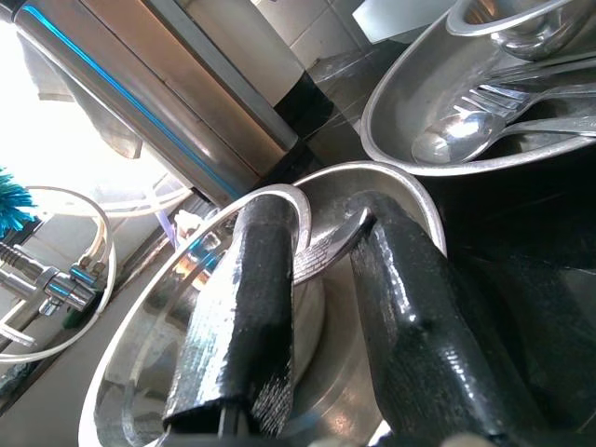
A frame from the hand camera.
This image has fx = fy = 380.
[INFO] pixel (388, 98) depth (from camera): 227 mm
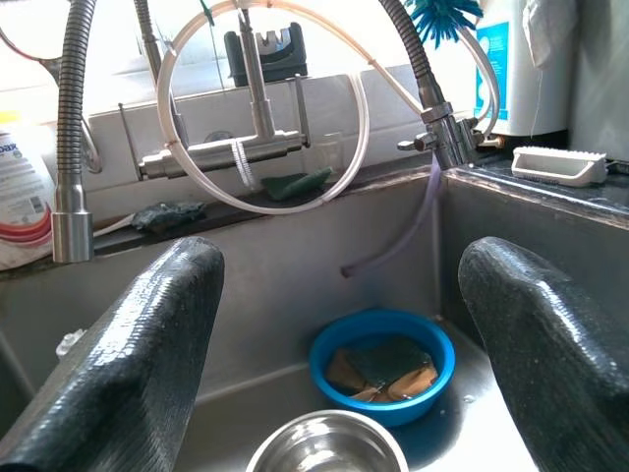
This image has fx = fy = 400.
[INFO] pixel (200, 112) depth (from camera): 444 mm
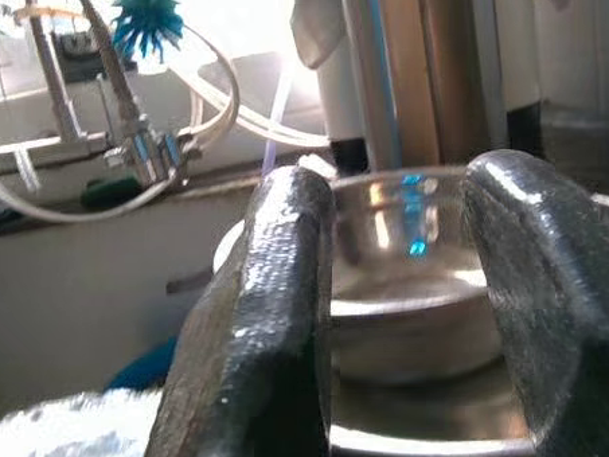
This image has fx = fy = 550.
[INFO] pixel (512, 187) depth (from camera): 75 mm
